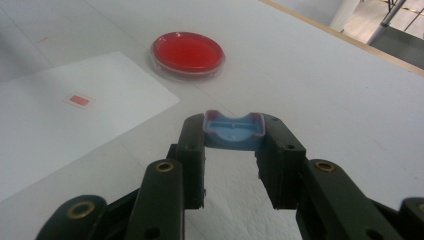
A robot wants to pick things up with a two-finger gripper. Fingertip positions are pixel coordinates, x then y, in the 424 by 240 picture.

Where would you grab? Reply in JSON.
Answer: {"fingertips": [[145, 53], [227, 64]]}

